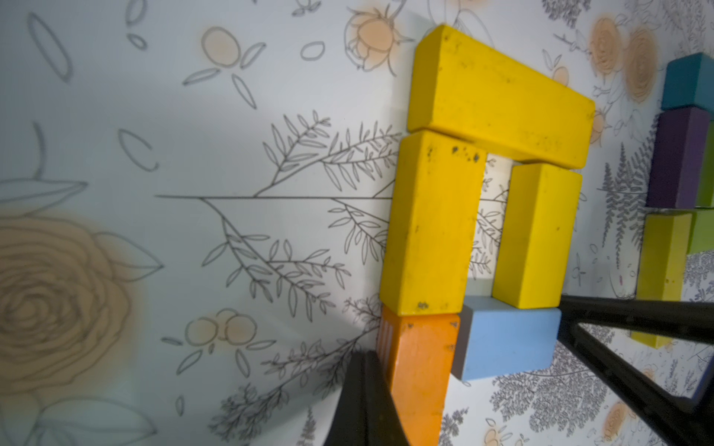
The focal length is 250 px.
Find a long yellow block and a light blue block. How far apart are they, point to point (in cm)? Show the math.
Long yellow block: pixel (544, 194), depth: about 10.8 cm
Light blue block: pixel (507, 336), depth: about 10.7 cm
Difference in the image plane: about 5.9 cm
Depth difference = 10.8 - 10.7 = 0.1 cm
Total distance = sqrt(difference in the image plane^2 + depth difference^2) = sqrt(5.9^2 + 0.1^2) = 5.9 cm
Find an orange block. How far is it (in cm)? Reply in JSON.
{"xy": [415, 339], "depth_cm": 8.8}
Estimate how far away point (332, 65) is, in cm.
8.1
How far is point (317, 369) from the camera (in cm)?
9.1
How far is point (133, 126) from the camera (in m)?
0.06
